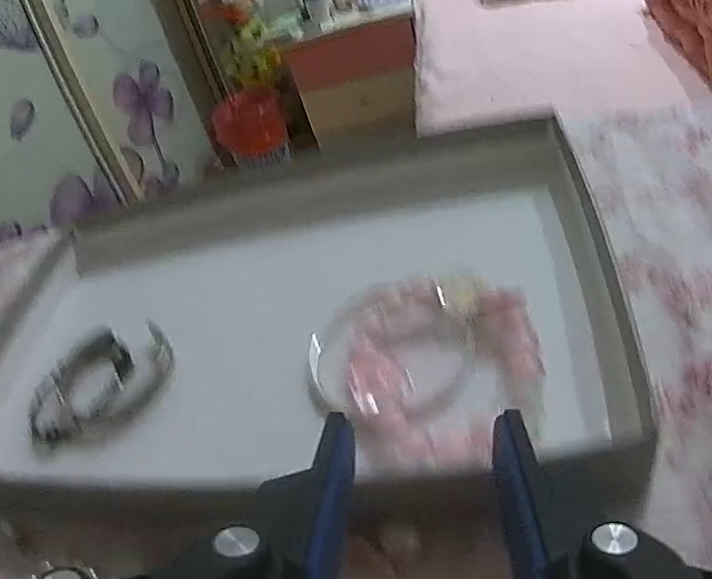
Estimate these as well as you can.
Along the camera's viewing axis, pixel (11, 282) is 42.1 cm out.
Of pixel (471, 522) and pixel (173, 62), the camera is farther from pixel (173, 62).
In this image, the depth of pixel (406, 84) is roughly 187.6 cm.
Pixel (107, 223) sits 37.0 cm from the camera.
